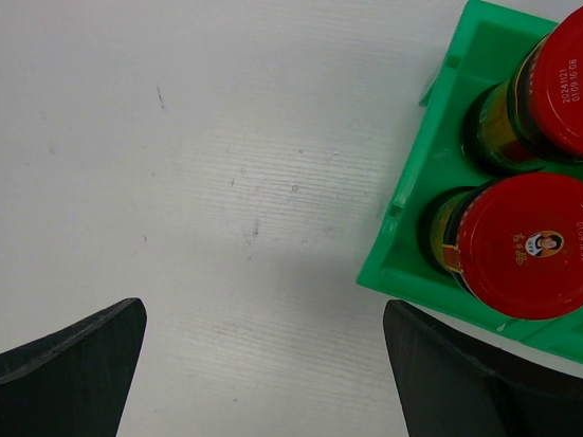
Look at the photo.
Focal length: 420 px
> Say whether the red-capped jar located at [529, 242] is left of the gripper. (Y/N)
N
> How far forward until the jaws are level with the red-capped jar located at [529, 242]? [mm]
Close to 39 mm.
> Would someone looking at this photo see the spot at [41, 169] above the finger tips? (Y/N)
Y.
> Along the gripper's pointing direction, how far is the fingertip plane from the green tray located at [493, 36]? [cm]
The green tray located at [493, 36]: 17.2 cm.
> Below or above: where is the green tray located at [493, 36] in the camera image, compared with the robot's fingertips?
The green tray located at [493, 36] appears above the robot's fingertips in the camera image.
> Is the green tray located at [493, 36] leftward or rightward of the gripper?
Hmm, right.
